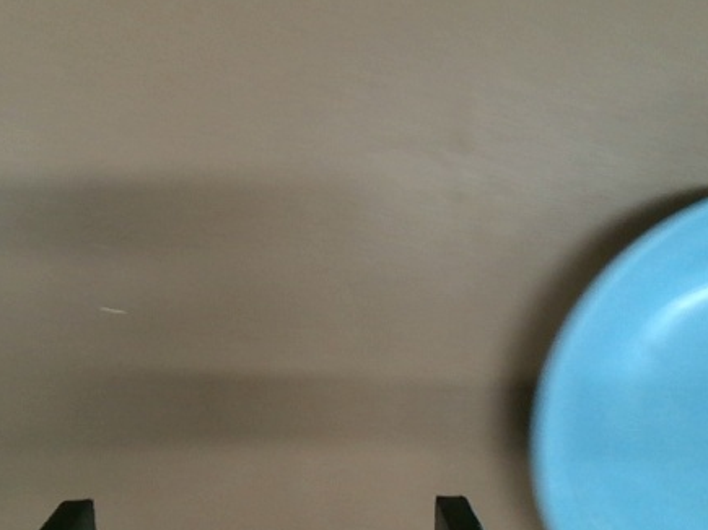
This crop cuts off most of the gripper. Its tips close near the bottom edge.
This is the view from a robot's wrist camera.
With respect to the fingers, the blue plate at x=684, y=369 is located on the right.
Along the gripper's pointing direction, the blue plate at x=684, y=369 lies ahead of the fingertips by 10 centimetres.
